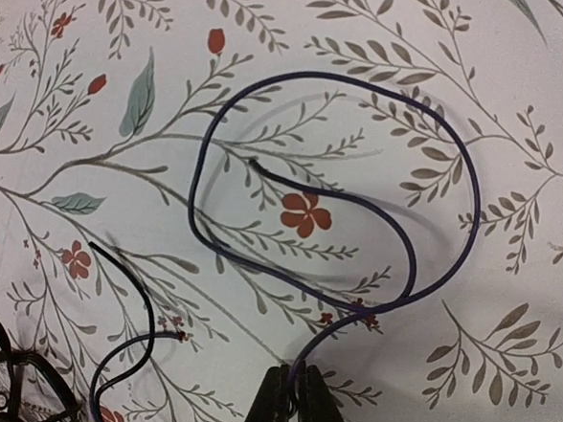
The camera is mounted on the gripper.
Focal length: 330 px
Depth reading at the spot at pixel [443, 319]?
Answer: 8.9 centimeters
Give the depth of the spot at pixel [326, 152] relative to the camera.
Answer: 9.3 centimeters
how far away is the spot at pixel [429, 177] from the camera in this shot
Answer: 8.8 centimeters
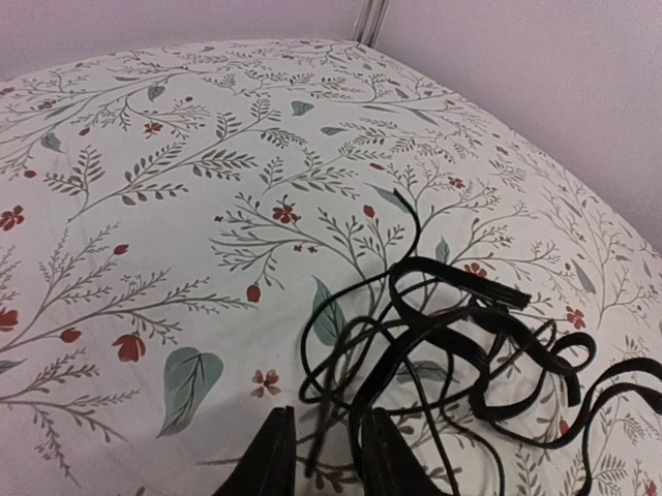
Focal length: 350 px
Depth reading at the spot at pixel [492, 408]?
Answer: 12.2 centimeters
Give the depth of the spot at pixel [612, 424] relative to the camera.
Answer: 12.5 centimeters
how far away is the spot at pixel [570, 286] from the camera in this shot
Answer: 19.5 centimeters
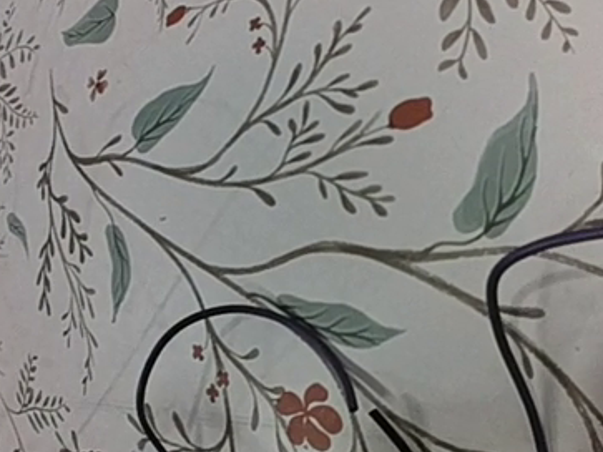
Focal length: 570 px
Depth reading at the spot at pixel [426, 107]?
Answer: 11.2 centimeters
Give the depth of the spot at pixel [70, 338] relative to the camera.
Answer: 16.9 centimeters
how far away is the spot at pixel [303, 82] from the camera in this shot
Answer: 13.0 centimeters
